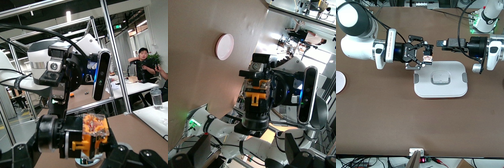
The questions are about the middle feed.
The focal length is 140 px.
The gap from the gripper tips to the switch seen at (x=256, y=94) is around 82 mm.
